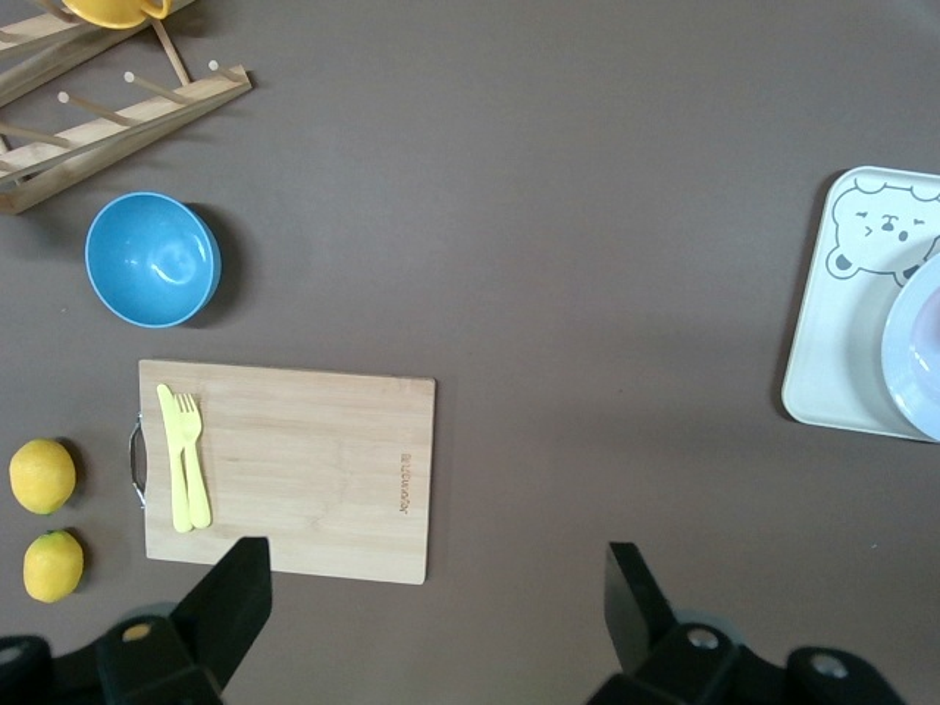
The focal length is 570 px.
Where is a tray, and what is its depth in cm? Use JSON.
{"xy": [879, 228], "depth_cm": 57.8}
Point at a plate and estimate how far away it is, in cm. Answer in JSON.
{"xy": [912, 329], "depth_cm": 59.1}
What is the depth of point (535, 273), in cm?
60.4
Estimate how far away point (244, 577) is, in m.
0.133
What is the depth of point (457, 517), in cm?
64.8
